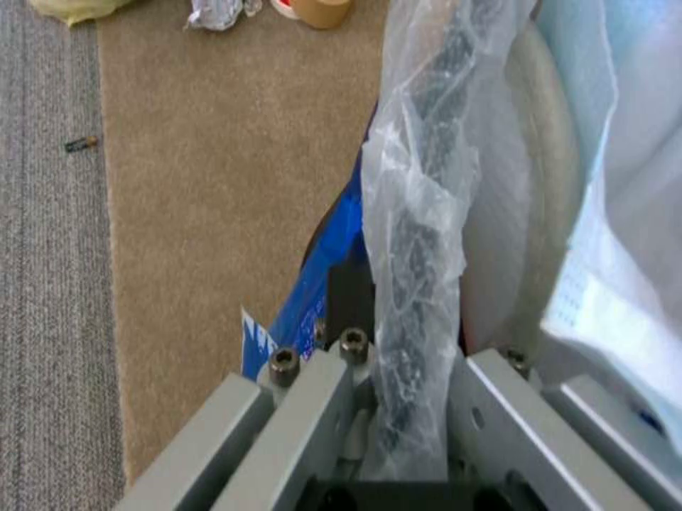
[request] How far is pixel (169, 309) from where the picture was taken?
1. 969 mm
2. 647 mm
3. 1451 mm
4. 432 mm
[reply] 4
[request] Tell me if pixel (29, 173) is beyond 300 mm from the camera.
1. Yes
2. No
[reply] 1
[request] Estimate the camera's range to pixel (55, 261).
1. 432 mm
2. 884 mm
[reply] 1
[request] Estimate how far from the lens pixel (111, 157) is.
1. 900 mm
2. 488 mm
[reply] 2
